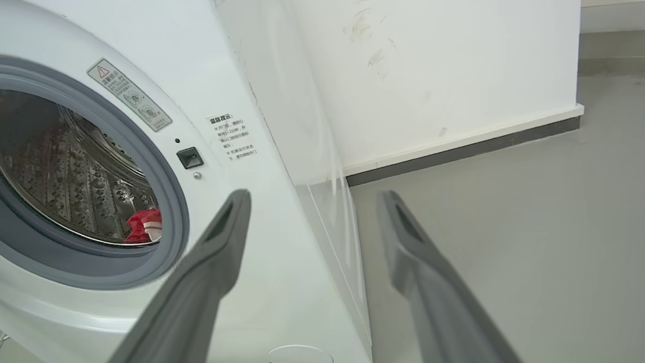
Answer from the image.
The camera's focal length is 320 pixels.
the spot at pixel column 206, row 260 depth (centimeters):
8.1
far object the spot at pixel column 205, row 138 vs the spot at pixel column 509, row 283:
spot at pixel column 509, row 283
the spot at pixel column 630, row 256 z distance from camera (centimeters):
58.0
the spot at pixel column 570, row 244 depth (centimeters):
63.9
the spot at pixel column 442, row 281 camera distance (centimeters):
7.8
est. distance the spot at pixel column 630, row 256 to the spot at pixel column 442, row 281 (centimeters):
74.0
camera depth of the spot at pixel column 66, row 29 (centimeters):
26.4
